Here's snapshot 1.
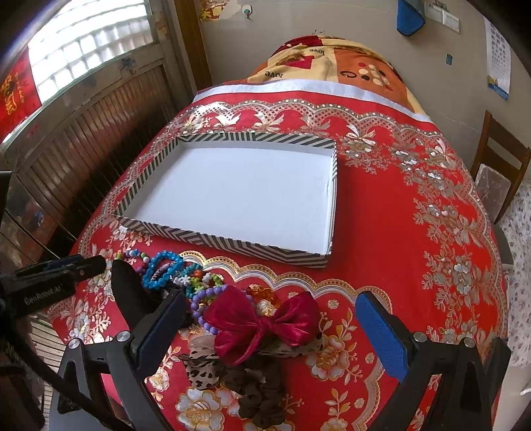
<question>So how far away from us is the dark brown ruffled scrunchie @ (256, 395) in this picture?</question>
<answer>Maybe 145mm.</answer>
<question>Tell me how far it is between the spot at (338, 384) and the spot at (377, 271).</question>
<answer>That's roughly 138mm.</answer>
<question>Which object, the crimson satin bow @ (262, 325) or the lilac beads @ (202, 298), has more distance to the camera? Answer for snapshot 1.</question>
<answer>The lilac beads are the more distant one.</answer>
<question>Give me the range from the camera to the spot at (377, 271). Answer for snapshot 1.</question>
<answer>It's about 220mm away.</answer>
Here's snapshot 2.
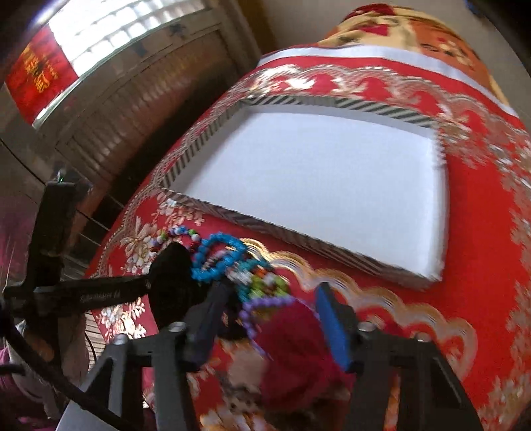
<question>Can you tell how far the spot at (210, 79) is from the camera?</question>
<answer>Depth: 510mm.</answer>
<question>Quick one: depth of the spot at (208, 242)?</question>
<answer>Looks like 221mm.</answer>
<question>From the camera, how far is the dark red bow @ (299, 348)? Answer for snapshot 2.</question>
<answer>Its depth is about 125mm.</answer>
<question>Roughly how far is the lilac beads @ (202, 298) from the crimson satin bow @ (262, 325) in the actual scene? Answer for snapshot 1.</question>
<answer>Straight line: 79mm.</answer>
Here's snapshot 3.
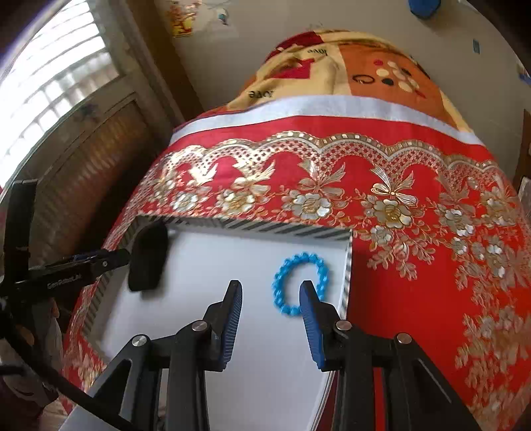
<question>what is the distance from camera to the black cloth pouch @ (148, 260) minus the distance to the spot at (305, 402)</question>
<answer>I'd say 110mm.</answer>
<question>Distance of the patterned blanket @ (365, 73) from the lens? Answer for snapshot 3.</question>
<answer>Roughly 304mm from the viewpoint.</answer>
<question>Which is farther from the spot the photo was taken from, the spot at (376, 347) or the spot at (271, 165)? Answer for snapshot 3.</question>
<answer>I'd go with the spot at (271, 165).</answer>
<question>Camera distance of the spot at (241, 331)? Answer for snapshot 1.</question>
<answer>Roughly 170mm from the viewpoint.</answer>
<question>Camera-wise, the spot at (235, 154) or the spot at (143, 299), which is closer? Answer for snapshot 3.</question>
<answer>I'd say the spot at (143, 299).</answer>
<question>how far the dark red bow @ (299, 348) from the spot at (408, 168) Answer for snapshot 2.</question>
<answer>I get 221mm.</answer>
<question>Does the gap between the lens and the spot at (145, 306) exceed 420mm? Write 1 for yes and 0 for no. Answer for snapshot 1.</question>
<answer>0</answer>
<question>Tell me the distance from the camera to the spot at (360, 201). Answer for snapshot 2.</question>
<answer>192mm.</answer>
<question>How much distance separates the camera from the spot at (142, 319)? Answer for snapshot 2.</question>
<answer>The depth is 210mm.</answer>
